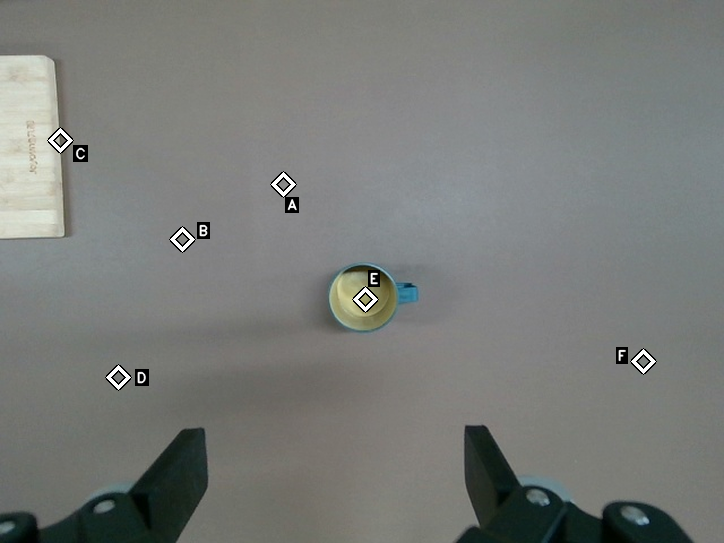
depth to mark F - 609 millimeters
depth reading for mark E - 588 millimeters
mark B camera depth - 603 millimeters
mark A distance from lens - 598 millimeters
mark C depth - 593 millimeters
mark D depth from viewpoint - 614 millimeters
